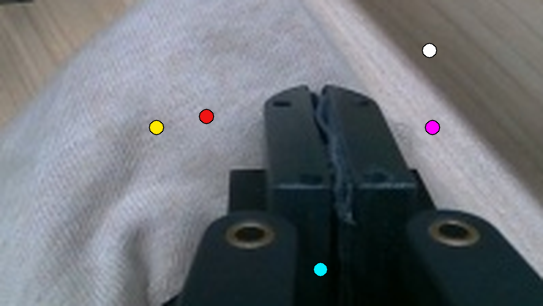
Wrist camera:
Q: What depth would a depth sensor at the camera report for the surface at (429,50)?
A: roughly 13.1 centimeters
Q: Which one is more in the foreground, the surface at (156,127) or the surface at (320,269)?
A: the surface at (320,269)
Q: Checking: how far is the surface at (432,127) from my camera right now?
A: roughly 12.6 centimeters
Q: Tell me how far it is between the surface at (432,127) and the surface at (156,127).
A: roughly 5.9 centimeters
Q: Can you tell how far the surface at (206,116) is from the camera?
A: roughly 10.1 centimeters
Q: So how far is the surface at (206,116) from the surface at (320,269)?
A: roughly 4.2 centimeters
